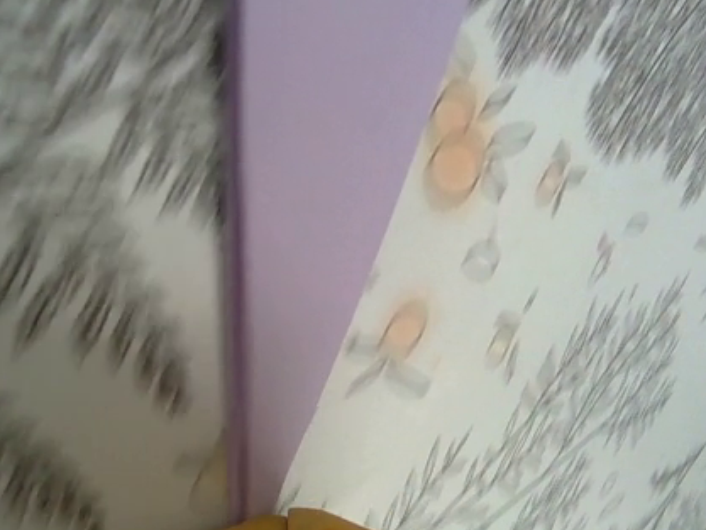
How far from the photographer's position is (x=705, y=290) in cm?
17.4

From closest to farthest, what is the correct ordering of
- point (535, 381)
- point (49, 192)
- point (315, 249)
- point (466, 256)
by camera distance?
point (49, 192) → point (315, 249) → point (466, 256) → point (535, 381)

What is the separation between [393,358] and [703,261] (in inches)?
4.08

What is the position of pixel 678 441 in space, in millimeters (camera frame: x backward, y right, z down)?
(-200, 93, 51)

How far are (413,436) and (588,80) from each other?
0.063 m

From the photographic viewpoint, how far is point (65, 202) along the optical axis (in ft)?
0.194

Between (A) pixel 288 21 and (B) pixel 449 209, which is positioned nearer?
(A) pixel 288 21

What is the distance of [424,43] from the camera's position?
3.28 inches

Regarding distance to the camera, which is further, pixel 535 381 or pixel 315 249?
pixel 535 381

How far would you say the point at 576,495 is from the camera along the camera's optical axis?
16.4 cm

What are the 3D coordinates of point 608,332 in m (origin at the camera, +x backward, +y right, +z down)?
(-0.145, 0.053, 0.014)

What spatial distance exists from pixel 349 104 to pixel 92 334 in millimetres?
39

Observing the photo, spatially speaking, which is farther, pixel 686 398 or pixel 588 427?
pixel 686 398

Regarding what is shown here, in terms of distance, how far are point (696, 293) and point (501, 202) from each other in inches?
3.61

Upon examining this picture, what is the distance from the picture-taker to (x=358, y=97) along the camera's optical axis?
0.258ft

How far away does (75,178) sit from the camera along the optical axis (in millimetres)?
59

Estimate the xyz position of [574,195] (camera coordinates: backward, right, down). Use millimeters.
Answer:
(-119, 37, -12)

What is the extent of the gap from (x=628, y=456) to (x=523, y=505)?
0.155 ft

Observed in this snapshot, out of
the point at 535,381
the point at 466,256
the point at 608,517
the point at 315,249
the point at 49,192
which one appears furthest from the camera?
the point at 608,517

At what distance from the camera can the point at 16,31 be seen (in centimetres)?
5.2

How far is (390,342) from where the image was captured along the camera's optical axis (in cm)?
9.7

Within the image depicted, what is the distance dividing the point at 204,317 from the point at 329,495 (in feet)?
0.134

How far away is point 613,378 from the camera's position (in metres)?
0.155
